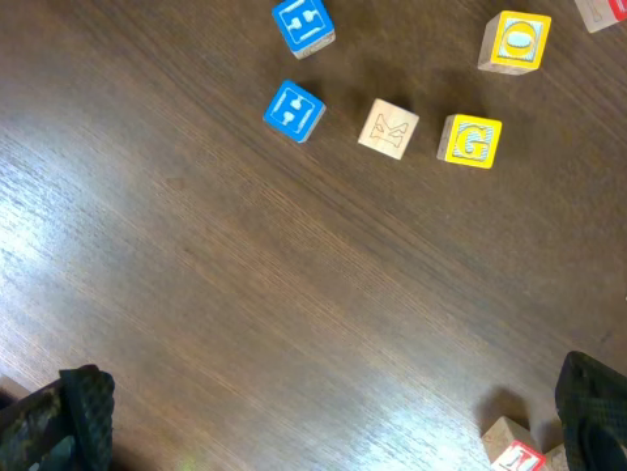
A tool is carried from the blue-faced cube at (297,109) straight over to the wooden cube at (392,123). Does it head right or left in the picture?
right
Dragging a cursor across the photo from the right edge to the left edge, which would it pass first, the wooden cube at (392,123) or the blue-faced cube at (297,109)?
the wooden cube
